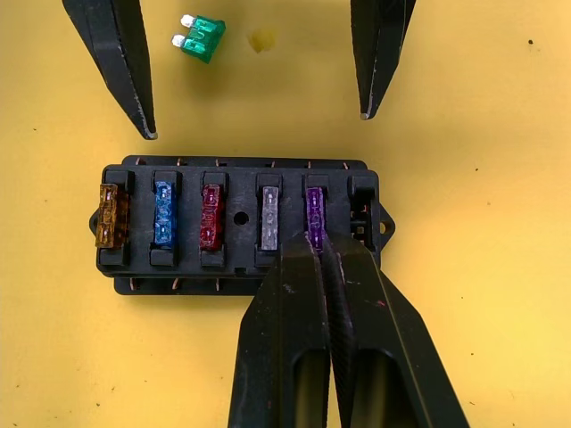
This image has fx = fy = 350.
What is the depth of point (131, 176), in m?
0.109
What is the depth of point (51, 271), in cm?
13.0
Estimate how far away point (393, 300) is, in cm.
6.8
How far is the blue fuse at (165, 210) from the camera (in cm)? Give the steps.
Real size ≈ 2.0 cm
Opposite edges: (164, 247), (166, 182)
Size in pixels = √((166 - 164)² + (247 - 182)²) = 65 px
Distance = focal length × real size / size in pixels = 350 × 2.0 / 65 = 10.8 cm
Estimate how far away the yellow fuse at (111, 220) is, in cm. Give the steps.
Real size ≈ 1.9 cm
Opposite edges: (110, 248), (114, 185)
Size in pixels = √((114 - 110)² + (248 - 185)²) = 63 px
Distance = focal length × real size / size in pixels = 350 × 1.9 / 63 = 10.6 cm
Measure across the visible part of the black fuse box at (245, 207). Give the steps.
Real size ≈ 5.0 cm
Opposite edges: (244, 294), (246, 158)
Size in pixels = √((246 - 244)² + (294 - 158)²) = 136 px
